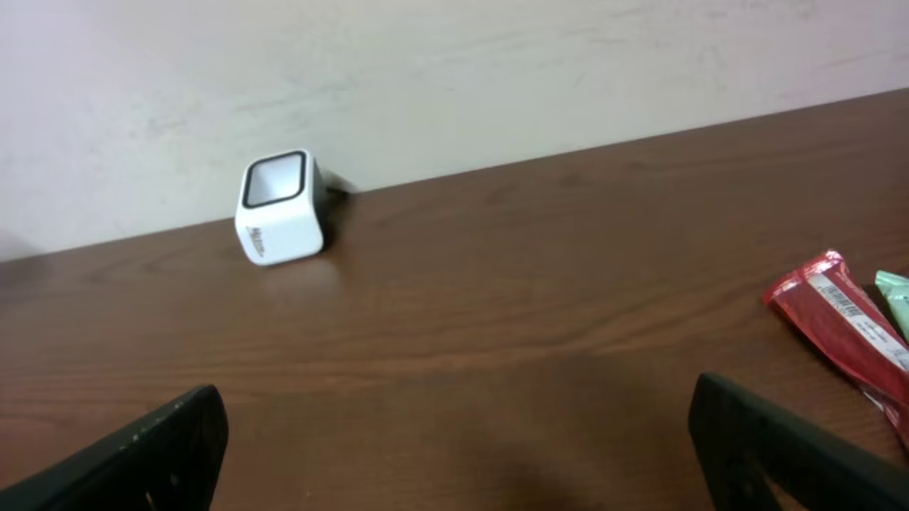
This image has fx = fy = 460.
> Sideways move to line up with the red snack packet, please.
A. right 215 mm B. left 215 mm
A. right 215 mm
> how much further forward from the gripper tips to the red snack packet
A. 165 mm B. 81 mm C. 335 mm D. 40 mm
A. 165 mm
